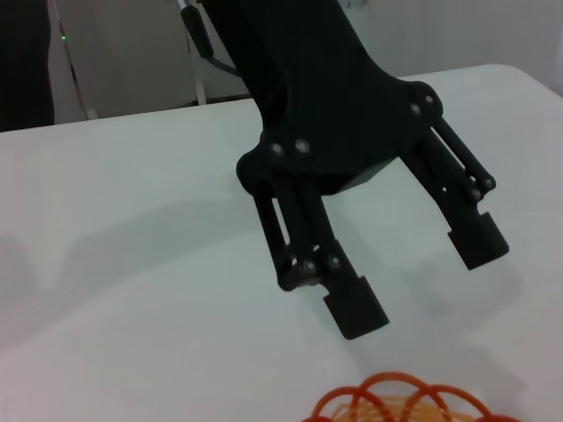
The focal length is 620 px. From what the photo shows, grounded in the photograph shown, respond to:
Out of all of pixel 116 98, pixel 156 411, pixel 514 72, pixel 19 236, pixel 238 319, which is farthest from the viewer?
pixel 116 98

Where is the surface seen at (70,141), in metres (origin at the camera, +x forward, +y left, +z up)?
(0.608, 0.204, 0.068)

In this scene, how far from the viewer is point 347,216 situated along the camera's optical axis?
0.505 m

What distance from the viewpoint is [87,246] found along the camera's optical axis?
477mm

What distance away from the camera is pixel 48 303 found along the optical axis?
429mm

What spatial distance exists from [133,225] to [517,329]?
0.294 m

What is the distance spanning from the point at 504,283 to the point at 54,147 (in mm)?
421

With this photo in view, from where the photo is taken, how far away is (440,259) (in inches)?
18.17

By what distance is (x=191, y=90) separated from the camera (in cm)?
185.2

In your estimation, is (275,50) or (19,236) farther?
(19,236)

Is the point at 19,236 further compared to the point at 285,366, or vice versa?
the point at 19,236

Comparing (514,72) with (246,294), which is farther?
(514,72)

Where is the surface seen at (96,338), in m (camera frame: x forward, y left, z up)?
(0.404, 0.119, -0.082)

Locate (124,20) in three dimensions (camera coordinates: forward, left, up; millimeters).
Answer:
(1685, 421, 514)

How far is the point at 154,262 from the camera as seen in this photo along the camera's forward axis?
1.516 ft

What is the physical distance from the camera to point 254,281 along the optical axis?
44.4cm

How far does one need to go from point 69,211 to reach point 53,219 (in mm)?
14

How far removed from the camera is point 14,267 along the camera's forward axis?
459 millimetres

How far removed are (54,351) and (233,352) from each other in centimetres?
11.2

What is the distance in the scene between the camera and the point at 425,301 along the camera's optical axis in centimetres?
42.6

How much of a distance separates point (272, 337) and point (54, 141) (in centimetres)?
33.2

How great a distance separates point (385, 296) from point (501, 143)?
250 mm

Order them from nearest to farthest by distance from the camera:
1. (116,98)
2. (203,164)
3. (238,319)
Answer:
(238,319), (203,164), (116,98)
